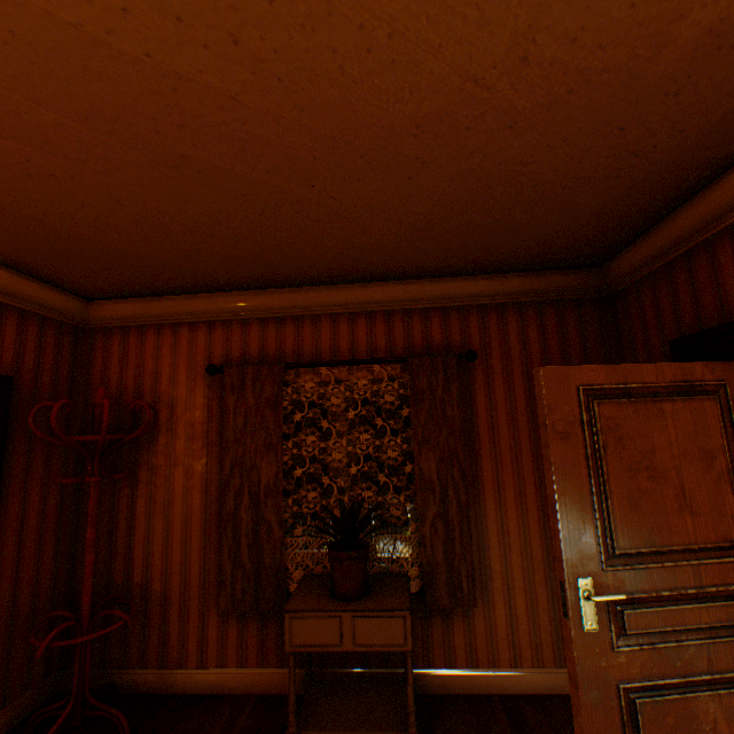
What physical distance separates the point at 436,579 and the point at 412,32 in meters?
3.12

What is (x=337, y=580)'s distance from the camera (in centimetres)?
242

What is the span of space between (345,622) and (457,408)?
1.65 m

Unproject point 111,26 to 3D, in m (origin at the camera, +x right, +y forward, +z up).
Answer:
(-0.78, 1.12, 1.03)

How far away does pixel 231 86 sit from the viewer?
1324 millimetres

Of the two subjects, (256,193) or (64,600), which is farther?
(64,600)

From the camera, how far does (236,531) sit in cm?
291

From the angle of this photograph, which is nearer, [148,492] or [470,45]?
[470,45]

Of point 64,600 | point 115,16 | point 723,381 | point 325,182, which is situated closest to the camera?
point 115,16

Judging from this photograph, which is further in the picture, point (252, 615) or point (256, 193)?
point (252, 615)

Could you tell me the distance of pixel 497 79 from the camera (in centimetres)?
134

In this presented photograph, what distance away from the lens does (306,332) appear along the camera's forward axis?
10.6ft

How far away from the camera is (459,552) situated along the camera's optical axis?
276 cm

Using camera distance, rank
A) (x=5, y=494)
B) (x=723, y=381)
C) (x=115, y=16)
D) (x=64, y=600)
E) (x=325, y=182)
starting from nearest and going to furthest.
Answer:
(x=115, y=16)
(x=325, y=182)
(x=723, y=381)
(x=5, y=494)
(x=64, y=600)

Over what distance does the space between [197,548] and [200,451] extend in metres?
0.78

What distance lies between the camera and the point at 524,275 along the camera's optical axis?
3059 mm

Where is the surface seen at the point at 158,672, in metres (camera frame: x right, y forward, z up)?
(-1.64, 2.88, -2.40)

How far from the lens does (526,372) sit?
3.06 meters

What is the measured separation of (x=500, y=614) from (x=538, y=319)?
235 cm

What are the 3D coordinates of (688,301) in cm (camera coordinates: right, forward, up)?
(202, 231, 41)

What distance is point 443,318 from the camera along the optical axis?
125 inches

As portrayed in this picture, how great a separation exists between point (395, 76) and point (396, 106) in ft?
0.41

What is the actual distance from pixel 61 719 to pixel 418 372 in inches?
130
